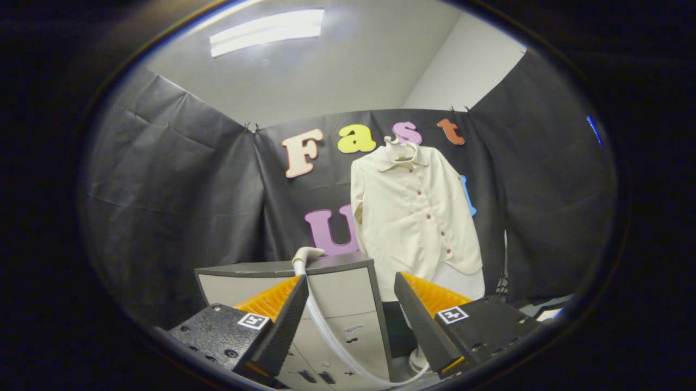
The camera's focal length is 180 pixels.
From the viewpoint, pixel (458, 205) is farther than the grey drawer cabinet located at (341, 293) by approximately 22.9 centimetres.
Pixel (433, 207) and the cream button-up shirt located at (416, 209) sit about 7.4 centimetres from each other.
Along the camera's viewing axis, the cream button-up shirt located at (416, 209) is 57.9 centimetres out.
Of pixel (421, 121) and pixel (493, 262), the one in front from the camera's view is pixel (493, 262).
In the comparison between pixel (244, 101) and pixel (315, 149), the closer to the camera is pixel (315, 149).
